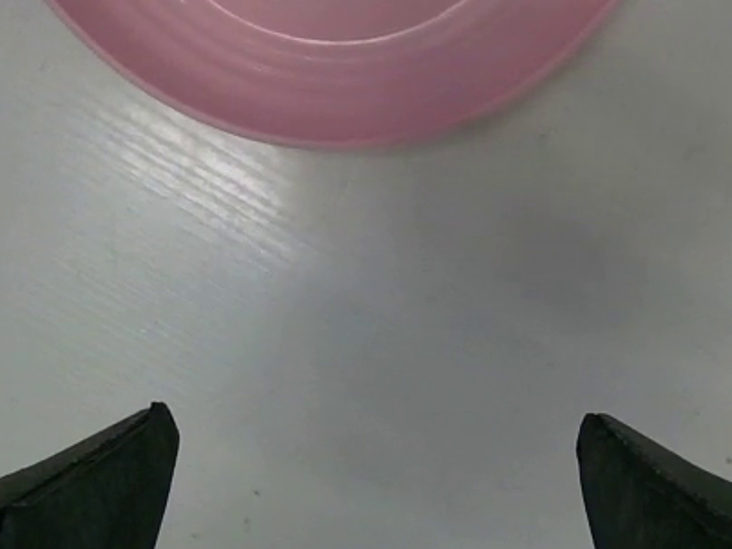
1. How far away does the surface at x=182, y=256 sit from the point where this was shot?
Around 26.5 centimeters
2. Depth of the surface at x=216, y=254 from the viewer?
Around 26.4 centimeters
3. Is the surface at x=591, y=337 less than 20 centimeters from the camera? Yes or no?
No
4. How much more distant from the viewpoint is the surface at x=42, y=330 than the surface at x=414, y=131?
Around 4.8 centimeters
